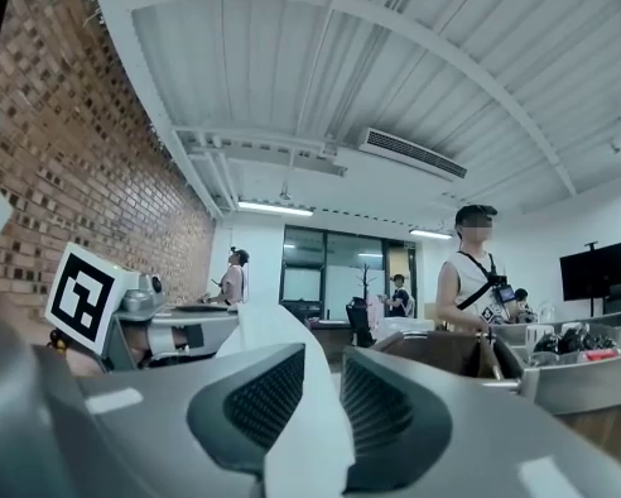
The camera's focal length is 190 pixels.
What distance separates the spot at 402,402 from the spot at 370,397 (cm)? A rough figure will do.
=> roughly 2 cm
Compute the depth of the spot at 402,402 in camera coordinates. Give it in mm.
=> roughly 44 mm
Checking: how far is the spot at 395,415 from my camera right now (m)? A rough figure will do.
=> roughly 0.04 m
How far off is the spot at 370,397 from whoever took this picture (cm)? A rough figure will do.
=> roughly 6 cm
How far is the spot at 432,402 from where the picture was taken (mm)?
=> roughly 38 mm
